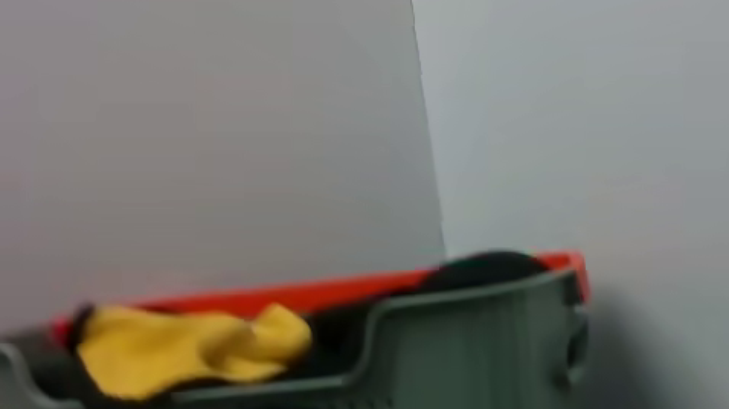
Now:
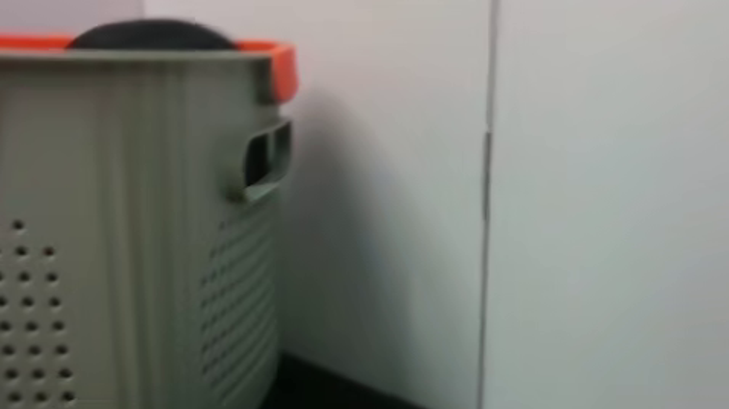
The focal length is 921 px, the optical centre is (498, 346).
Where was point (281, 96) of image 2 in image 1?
[583, 300]
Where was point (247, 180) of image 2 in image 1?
[568, 368]
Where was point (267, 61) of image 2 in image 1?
[574, 275]
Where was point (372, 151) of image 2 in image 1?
[654, 327]
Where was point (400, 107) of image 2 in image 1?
[675, 289]
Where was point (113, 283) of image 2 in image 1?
out of view
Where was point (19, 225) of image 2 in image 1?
out of view
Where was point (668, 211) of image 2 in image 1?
out of view
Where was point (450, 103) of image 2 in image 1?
[721, 280]
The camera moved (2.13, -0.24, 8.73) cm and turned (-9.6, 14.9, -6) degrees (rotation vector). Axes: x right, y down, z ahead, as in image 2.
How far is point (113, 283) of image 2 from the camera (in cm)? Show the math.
Same point in image 1: out of view, so can't triangulate
Depth ≈ 37.0 cm
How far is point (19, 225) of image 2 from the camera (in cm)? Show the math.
Same point in image 1: out of view, so can't triangulate
Depth ≈ 35.6 cm
